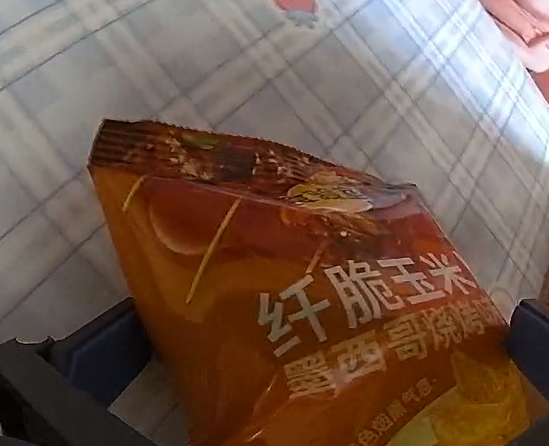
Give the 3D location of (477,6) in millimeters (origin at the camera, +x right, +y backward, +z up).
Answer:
(131, -345, 141)

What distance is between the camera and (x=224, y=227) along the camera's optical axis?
0.413ft

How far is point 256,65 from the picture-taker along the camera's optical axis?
0.691ft

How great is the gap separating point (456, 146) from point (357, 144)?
0.221 ft

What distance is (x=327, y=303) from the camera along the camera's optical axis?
12.1 centimetres

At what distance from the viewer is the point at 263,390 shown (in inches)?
4.55

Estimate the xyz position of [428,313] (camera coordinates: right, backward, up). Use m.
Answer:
(0.034, -0.127, -0.021)

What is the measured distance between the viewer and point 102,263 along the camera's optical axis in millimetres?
157

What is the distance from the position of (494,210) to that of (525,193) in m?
0.037

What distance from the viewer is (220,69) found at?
200 millimetres

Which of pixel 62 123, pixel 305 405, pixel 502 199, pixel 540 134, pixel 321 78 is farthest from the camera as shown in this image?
pixel 540 134

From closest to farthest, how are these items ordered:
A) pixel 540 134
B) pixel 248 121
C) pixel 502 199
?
1. pixel 248 121
2. pixel 502 199
3. pixel 540 134

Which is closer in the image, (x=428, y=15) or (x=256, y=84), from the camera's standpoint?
(x=256, y=84)

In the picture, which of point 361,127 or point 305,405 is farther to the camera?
point 361,127

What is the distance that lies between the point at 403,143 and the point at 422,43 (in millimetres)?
72

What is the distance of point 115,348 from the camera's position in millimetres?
123

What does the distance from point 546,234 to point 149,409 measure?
234 mm

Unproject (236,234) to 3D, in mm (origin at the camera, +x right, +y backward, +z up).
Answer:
(-8, -125, -2)

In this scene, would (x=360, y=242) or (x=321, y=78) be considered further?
(x=321, y=78)

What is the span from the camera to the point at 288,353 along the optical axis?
0.117m

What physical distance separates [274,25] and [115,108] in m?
0.084

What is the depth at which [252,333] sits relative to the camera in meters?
0.118
